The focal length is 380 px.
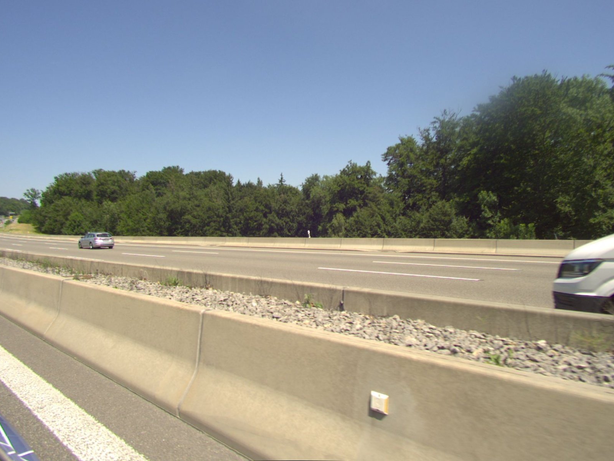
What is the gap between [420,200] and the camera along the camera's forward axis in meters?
61.7

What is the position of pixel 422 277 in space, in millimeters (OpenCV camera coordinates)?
(3506, 1383, 11744)

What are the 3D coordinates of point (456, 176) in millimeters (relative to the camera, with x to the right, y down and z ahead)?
(22812, -8001, 59169)

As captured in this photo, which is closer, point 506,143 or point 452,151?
point 506,143

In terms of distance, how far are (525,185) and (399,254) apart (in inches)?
1239

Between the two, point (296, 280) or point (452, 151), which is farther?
point (452, 151)

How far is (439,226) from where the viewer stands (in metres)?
50.5

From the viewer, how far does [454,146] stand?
62.0 metres

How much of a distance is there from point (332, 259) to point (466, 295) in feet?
36.3

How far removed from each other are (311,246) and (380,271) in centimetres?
1652

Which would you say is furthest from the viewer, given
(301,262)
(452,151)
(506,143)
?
(452,151)

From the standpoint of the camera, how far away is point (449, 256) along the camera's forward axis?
20384 millimetres

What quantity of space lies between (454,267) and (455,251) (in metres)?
8.60

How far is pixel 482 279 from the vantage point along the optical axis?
36.2 ft

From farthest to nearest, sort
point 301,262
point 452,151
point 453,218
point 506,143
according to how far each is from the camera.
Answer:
point 452,151
point 453,218
point 506,143
point 301,262

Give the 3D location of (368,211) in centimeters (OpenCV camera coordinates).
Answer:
(1063, -316, 6640)

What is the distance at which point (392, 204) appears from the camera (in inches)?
2632

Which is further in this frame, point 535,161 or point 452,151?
point 452,151

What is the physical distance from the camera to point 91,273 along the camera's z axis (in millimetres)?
8850

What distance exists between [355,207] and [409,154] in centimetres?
1446

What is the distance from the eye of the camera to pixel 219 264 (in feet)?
55.7

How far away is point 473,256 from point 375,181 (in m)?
48.1

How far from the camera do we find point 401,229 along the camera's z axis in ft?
196
